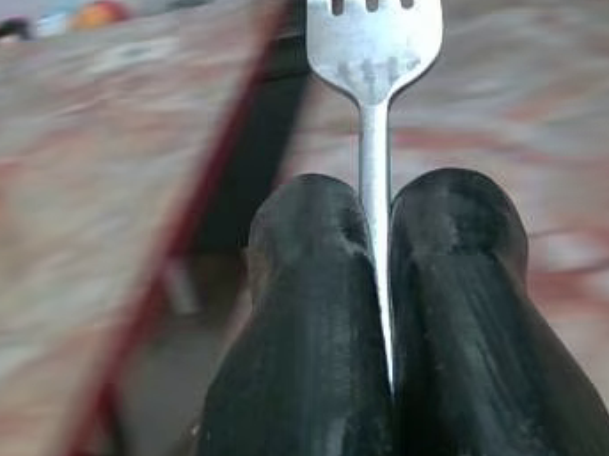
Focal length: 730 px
The spot at [245, 18] and the spot at [25, 194] differ in depth, and the closer of them is the spot at [25, 194].
The estimated depth of the spot at [102, 64] from the camera is 0.824 meters.
Between the spot at [604, 419] and the spot at [64, 453], the one that lies farther from the camera is the spot at [64, 453].
From the camera's viewpoint, the closer of the spot at [400, 36] and the spot at [519, 286] is the spot at [519, 286].
Taking depth into account, the spot at [25, 194] and the spot at [64, 453] are 0.281 meters apart.
